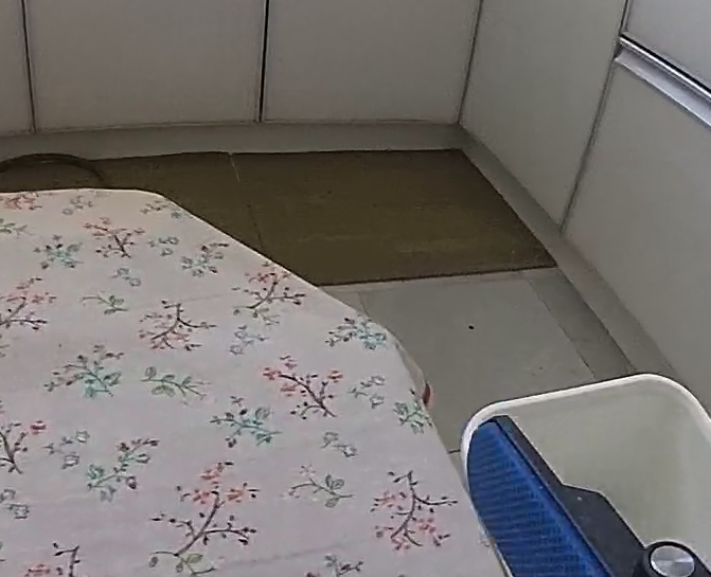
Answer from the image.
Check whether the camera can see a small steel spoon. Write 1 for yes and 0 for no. 0
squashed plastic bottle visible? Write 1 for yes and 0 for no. 0
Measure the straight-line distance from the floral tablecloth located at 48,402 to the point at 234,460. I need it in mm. 128 mm.
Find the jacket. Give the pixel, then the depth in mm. Not found.
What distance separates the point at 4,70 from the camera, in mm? 920 mm.
